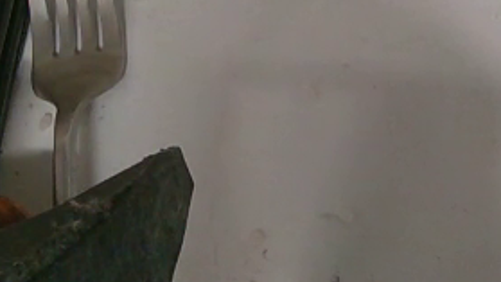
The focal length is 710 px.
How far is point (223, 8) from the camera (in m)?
0.20
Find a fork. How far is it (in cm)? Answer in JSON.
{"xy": [76, 18], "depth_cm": 19.8}
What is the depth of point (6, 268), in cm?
7.9
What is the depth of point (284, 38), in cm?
19.4
